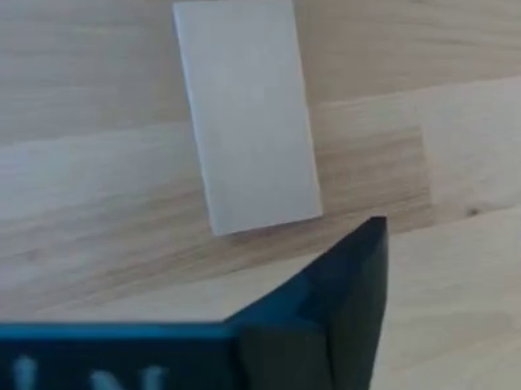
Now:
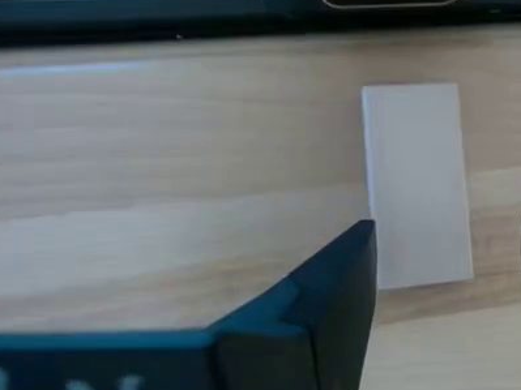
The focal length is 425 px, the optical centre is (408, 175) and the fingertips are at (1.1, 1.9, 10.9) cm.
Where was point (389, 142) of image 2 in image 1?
[212, 71]
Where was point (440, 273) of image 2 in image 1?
[284, 214]
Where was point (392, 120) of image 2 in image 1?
[215, 45]
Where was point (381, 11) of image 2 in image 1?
out of view
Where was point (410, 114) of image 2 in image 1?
[235, 35]
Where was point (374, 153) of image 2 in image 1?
[193, 84]
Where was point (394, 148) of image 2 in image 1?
[219, 77]
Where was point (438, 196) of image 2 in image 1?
[275, 131]
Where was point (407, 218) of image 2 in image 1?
[241, 159]
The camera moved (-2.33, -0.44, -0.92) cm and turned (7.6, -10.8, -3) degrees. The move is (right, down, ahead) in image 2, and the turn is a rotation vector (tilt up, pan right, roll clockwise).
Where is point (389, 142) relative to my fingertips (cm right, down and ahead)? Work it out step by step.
Same point in image 1: (212, 71)
Lens distortion: small
Without the rotation = (212, 71) rotated by (-7.6, 10.8, 3) degrees = (309, 127)
Shift in x = 309 - 389 = -80 px
Pixels from centre = 309 - 408 = -99 px
Depth = (focal length * move right - pixels from centre * move ahead) / shift = (425 * (-2.33) - (-99) * (-0.92)) / (-80) = (-990.25 - 91.08) / (-80) = -1081.33 / (-80) = 13.5 cm
Right of the camera = (x - centre x) * depth / focal length = (389 - 408) * 13.5 / 425 = -0.6 cm
Down from the camera = (y - centre y) * depth / focal length = (142 - 175) * 13.5 / 425 = -1.0 cm
From the fingertips = (right, down, depth) - fingertips = (-0.6, -1.0, 13.5) - (1.1, 1.9, 10.9) = (-1.7, -2.9, 2.6) cm
Would the fingertips close on that exact spot? no
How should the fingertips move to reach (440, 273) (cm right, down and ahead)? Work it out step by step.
Same point in image 1: (284, 214)
Lens distortion: small
Without the rotation = (284, 214) rotated by (-7.6, 10.8, 3) degrees = (363, 265)
Shift in x = 363 - 440 = -77 px
Pixels from centre = 363 - 408 = -45 px
Depth = (focal length * move right - pixels from centre * move ahead) / shift = (425 * (-2.33) - (-45) * (-0.92)) / (-77) = (-990.25 - 41.4) / (-77) = -1031.65 / (-77) = 13.4 cm
Right of the camera = (x - centre x) * depth / focal length = (440 - 408) * 13.4 / 425 = 1.0 cm
Down from the camera = (y - centre y) * depth / focal length = (273 - 175) * 13.4 / 425 = 3.1 cm
From the fingertips = (right, down, depth) - fingertips = (1.0, 3.1, 13.4) - (1.1, 1.9, 10.9) = (-0.1, 1.2, 2.5) cm
Would the fingertips close on that exact spot? no
